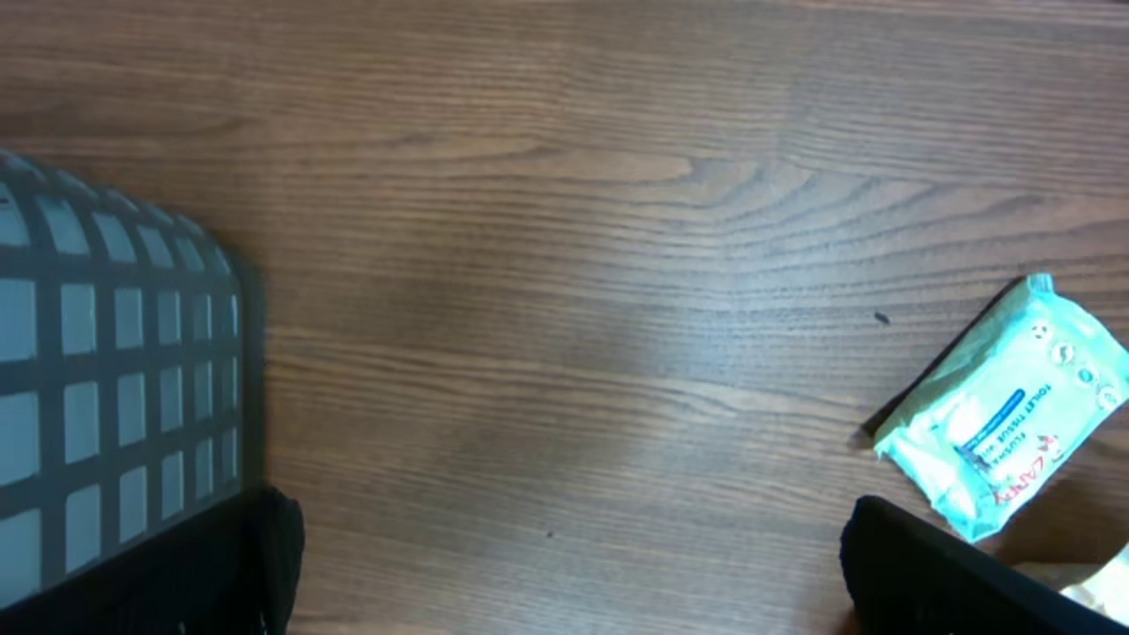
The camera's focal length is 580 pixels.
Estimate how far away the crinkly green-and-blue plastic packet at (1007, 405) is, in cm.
28.9
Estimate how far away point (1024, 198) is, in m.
0.30
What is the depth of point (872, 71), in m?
0.31
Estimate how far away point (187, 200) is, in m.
0.34
